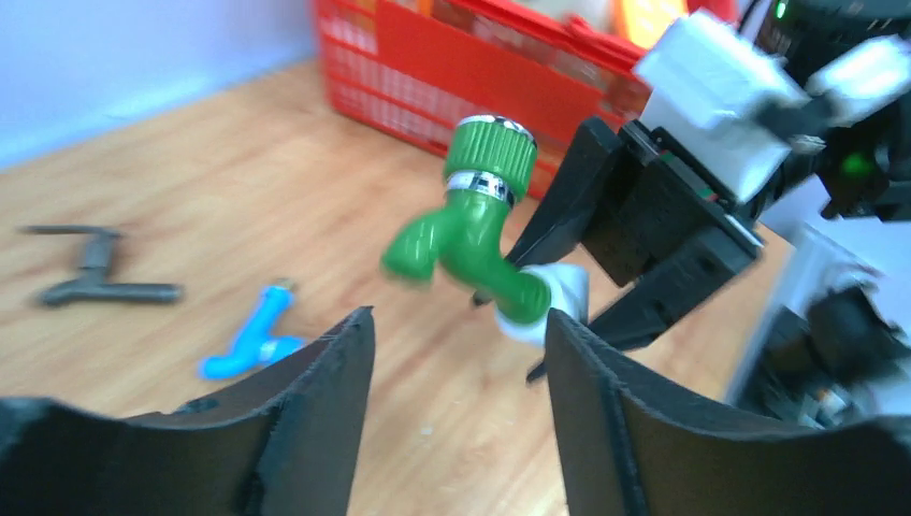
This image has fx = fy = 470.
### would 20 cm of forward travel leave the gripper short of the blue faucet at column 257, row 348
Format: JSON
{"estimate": false}

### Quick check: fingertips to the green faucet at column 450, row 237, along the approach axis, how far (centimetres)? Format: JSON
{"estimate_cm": 4.1}

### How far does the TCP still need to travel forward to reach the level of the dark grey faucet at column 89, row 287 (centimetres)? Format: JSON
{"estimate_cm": 15.4}

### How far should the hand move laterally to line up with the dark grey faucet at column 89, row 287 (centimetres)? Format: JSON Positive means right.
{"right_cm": -32.7}

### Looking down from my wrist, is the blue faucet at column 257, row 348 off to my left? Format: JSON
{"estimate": true}

